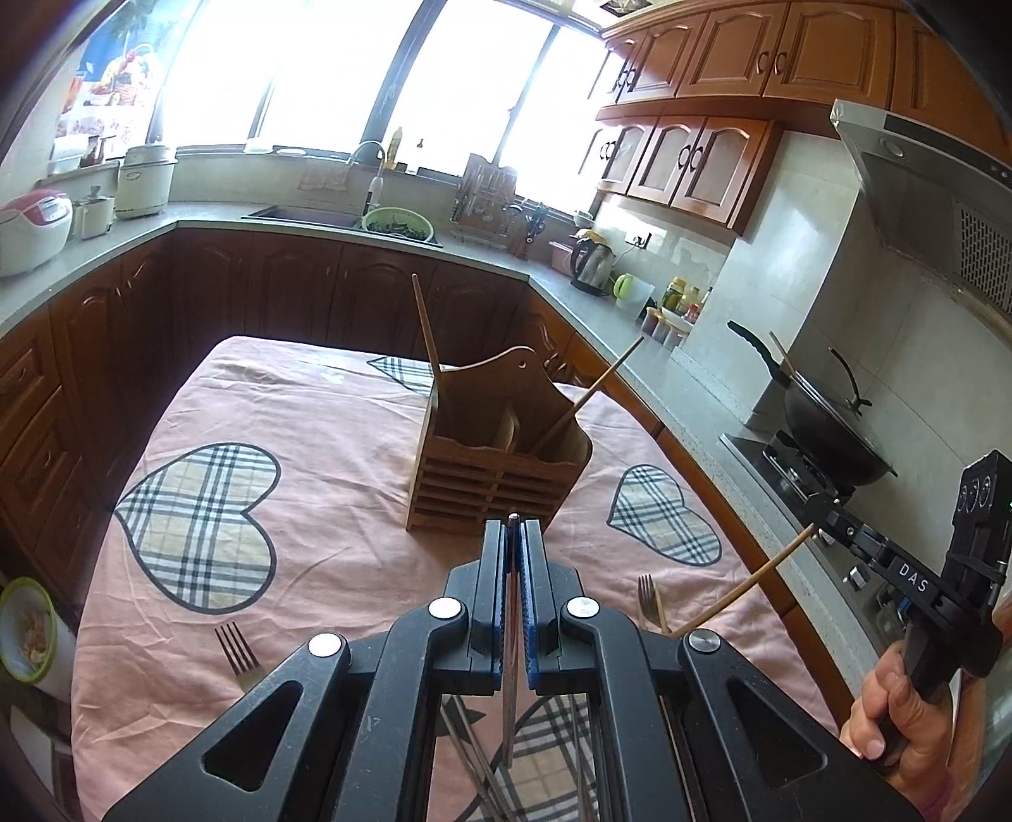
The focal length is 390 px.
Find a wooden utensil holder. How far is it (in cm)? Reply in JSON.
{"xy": [465, 484], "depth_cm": 34.1}
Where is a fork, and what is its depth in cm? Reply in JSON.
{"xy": [244, 663], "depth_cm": 19.4}
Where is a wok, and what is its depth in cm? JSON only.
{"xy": [823, 423], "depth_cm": 55.9}
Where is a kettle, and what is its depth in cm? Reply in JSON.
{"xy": [592, 261], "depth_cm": 150.8}
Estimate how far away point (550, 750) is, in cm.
22.7
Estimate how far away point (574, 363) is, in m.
1.10
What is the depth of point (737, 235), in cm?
90.2
